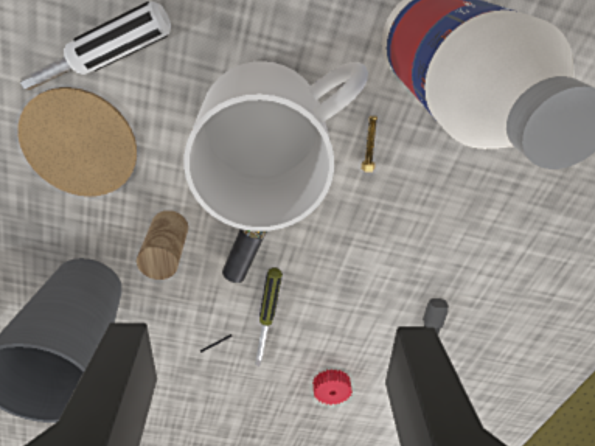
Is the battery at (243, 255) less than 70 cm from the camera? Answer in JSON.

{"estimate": true}

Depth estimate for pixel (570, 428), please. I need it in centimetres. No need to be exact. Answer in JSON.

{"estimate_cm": 165}

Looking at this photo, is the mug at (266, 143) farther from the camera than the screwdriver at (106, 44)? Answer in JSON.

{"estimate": true}

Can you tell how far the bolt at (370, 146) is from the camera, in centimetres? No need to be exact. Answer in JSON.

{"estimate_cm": 34}

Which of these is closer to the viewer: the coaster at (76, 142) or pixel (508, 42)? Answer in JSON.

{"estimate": "pixel (508, 42)"}

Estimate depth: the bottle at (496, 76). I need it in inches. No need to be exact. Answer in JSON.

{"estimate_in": 7}

